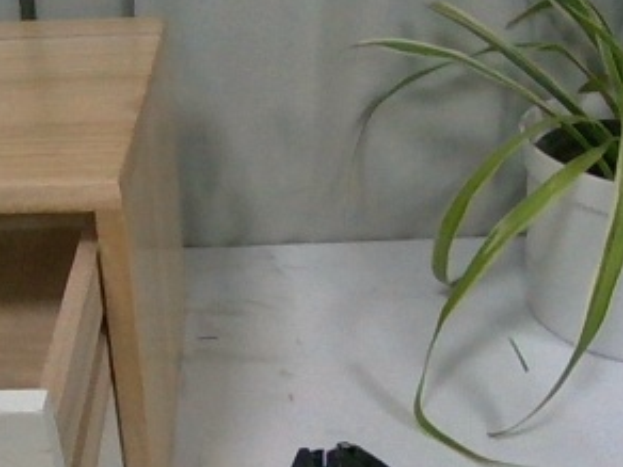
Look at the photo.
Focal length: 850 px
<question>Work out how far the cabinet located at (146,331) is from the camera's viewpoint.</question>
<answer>Around 36.2 centimeters</answer>
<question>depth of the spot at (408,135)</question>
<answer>Around 66.3 centimeters</answer>
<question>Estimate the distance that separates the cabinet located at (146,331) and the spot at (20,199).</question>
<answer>Around 8.7 centimeters</answer>
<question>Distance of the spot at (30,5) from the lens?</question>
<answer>Around 56.8 centimeters</answer>
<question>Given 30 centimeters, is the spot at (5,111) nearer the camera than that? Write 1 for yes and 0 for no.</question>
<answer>0</answer>
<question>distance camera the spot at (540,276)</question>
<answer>Around 60.3 centimeters</answer>
